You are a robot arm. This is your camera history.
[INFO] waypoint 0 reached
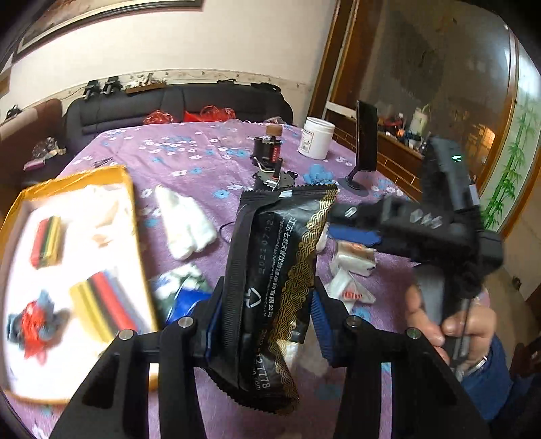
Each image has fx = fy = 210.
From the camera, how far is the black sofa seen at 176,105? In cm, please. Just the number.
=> 115.2
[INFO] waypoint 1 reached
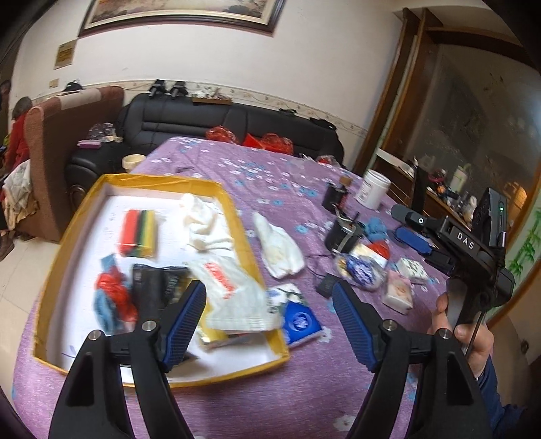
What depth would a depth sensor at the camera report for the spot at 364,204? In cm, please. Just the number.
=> 61.4
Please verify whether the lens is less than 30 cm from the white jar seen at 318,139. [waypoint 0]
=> Nope
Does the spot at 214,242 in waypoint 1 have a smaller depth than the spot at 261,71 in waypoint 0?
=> Yep
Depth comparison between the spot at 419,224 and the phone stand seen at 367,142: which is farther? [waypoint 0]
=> phone stand seen at 367,142
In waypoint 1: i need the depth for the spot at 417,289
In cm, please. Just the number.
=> 34.2
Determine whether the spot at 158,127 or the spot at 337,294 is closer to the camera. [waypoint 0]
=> spot at 337,294
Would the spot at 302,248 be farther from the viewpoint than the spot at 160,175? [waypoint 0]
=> Nope
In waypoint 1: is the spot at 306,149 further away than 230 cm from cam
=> Nope
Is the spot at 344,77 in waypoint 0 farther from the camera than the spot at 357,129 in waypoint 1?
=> Nope
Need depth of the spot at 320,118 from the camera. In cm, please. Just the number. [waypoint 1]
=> 172.8
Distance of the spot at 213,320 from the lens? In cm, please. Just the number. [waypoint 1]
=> 14.9
